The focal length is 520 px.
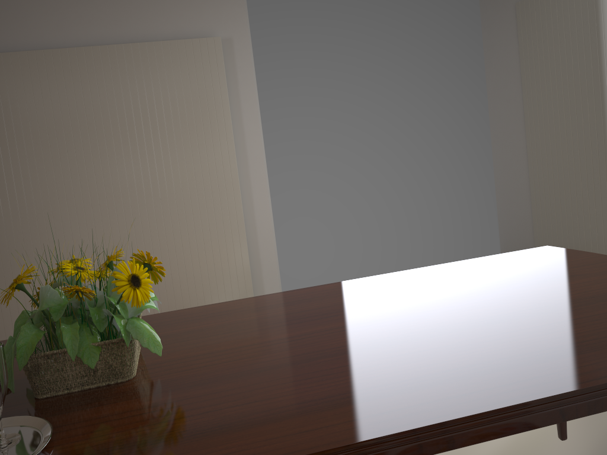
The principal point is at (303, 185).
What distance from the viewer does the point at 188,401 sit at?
32.9 inches

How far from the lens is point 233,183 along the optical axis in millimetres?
3771

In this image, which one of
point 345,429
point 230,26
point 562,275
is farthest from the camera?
point 230,26

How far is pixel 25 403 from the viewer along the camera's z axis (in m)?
0.90

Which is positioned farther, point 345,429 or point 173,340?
point 173,340

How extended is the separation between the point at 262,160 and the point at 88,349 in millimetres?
3011

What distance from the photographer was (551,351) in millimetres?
866

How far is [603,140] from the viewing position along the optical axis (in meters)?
3.10

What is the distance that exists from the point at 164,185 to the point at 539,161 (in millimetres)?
2643

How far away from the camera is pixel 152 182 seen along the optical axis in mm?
3654

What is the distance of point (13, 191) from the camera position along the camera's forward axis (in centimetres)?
347

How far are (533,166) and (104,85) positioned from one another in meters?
3.06

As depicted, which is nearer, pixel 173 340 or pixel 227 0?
pixel 173 340

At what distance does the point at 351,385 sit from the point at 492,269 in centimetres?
70

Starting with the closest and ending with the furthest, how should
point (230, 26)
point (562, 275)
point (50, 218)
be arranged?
point (562, 275)
point (50, 218)
point (230, 26)

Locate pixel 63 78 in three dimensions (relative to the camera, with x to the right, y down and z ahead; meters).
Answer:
(-1.60, -0.71, 3.50)

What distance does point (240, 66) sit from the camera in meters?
3.80

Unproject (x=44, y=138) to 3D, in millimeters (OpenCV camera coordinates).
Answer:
(-1729, -315, 3493)

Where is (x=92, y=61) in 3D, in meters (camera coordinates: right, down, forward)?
(-1.42, -0.83, 3.53)

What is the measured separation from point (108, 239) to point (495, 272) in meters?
2.93

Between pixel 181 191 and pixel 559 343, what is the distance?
3103 millimetres

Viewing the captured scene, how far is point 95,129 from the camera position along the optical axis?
356 cm

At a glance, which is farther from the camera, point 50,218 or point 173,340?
point 50,218
